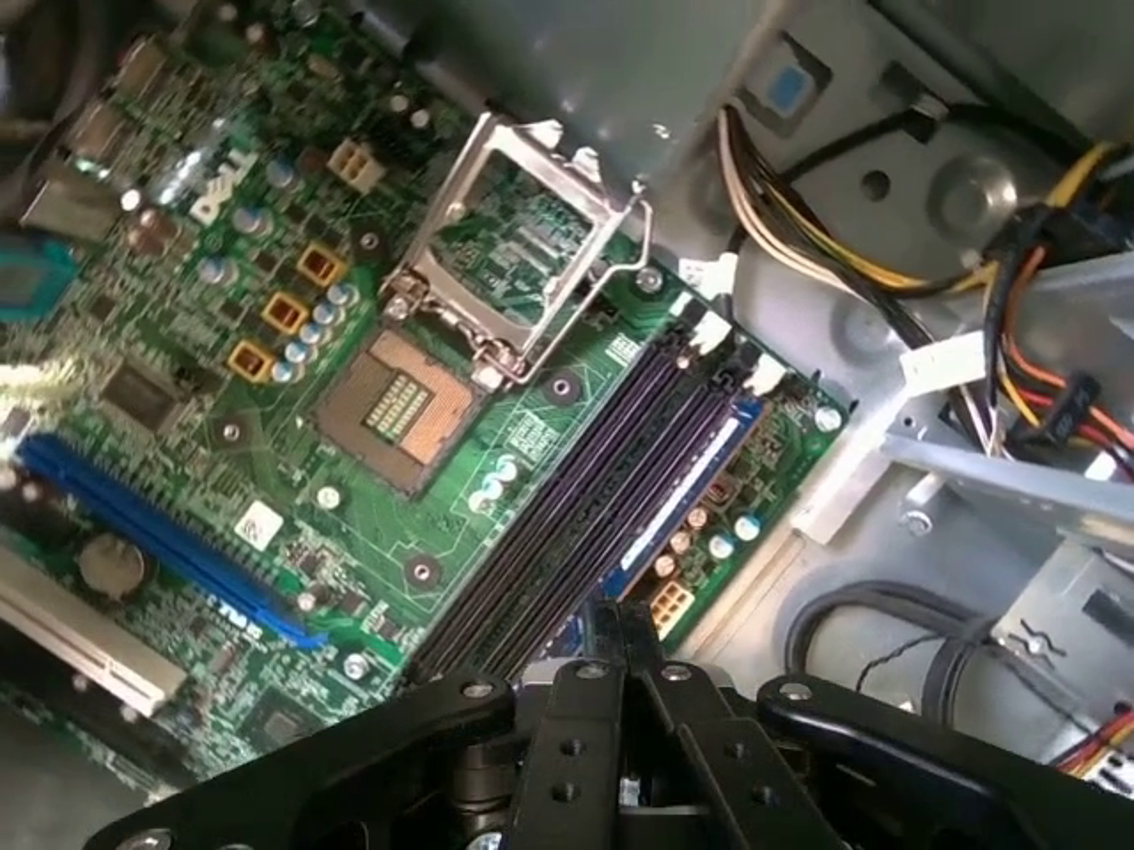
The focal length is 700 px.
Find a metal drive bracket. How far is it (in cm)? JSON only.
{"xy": [509, 349], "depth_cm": 21.7}
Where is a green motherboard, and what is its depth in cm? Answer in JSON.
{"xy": [206, 355], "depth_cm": 22.1}
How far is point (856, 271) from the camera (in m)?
0.221
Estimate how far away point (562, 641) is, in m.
0.221
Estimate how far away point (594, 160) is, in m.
0.189
